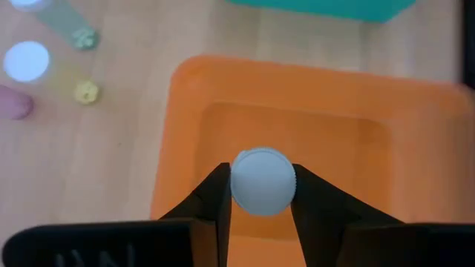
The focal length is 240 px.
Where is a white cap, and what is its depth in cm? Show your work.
Position in the image: (263, 171)
Endpoints: (263, 147), (263, 215)
Size in pixels = 215 - 147 = 68 px
Actual size ≈ 2.5 cm
Depth = focal length · actual size / size in pixels = 240 · 2.5 / 68 = 8.8 cm
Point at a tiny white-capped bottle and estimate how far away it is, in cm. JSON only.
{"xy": [55, 12], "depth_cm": 16.7}
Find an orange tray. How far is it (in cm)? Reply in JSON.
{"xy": [376, 130], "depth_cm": 21.4}
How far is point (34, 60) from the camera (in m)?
0.149
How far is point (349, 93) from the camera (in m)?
0.219
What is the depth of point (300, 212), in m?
0.089
